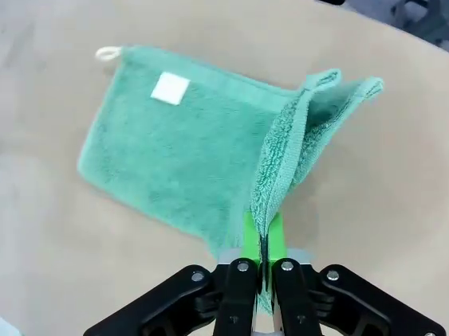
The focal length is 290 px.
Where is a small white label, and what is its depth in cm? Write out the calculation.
Pixel: (169, 87)
Endpoints: (165, 102), (175, 74)
Apparent size = sqrt((175 - 165)^2 + (102 - 74)^2) = 30 px
Actual size ≈ 3.2 cm
Distance = focal length * actual size / apparent size = 290 * 3.2 / 30 = 30.9 cm
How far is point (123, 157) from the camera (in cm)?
29.8
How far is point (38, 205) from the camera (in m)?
0.308
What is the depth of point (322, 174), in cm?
30.7
